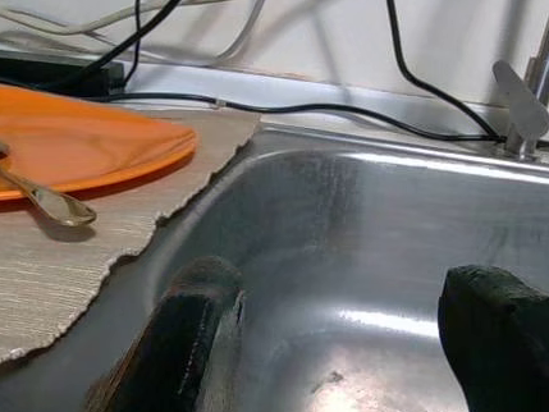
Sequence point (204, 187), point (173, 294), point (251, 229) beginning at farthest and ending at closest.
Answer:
point (251, 229) > point (204, 187) > point (173, 294)

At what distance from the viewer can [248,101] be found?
1.792ft

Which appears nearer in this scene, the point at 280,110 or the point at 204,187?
the point at 204,187

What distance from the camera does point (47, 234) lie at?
0.721 ft

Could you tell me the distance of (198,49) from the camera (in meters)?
0.557

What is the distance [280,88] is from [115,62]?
0.170m

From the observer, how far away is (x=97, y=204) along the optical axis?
25.5 centimetres

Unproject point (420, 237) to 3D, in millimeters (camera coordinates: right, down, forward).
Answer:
(134, 29, 467)

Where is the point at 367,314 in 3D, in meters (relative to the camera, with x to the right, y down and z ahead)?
(0.091, 0.105, 0.491)

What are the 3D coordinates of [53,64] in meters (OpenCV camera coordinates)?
(-0.212, -0.135, 0.515)

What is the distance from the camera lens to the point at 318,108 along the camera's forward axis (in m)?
0.540

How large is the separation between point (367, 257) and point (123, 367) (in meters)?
0.426

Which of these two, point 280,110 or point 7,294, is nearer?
point 7,294

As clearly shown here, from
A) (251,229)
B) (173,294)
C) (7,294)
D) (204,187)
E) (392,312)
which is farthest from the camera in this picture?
(392,312)

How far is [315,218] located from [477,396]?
1.216 feet

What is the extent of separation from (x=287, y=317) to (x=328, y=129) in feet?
0.610

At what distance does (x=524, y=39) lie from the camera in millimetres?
498

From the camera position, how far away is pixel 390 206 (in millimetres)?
462

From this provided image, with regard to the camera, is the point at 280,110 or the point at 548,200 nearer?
the point at 548,200

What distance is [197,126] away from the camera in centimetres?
41.3

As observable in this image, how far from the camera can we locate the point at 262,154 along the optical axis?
41.1 cm

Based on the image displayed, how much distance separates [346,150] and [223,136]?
117 millimetres

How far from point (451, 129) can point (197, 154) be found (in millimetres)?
291
